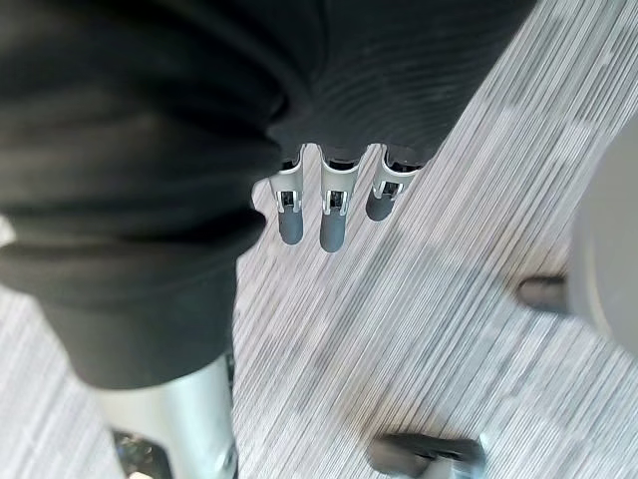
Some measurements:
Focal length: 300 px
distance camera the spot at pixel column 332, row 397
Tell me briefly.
The depth is 23.2 inches.
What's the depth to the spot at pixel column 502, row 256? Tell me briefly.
20.4 inches or so.
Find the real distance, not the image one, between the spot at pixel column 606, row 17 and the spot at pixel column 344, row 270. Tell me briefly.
~24.9 inches
